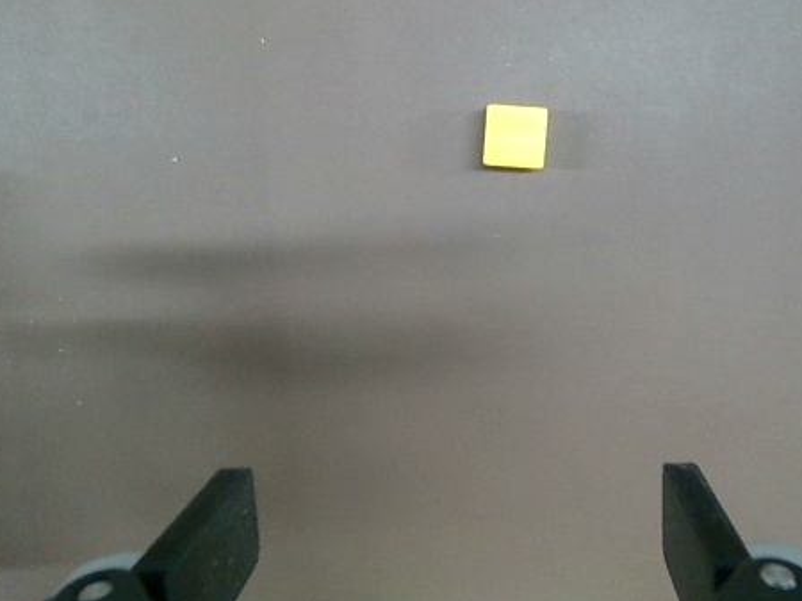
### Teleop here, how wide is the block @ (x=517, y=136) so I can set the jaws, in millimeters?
53 millimeters.

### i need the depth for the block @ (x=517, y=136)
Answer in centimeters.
56.6 centimeters.

